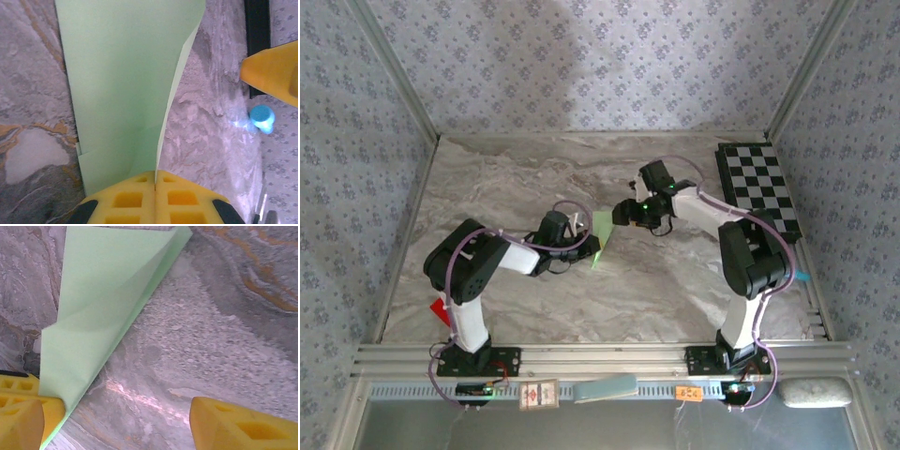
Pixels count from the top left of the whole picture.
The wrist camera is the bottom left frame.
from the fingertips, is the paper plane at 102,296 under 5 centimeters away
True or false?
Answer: False.
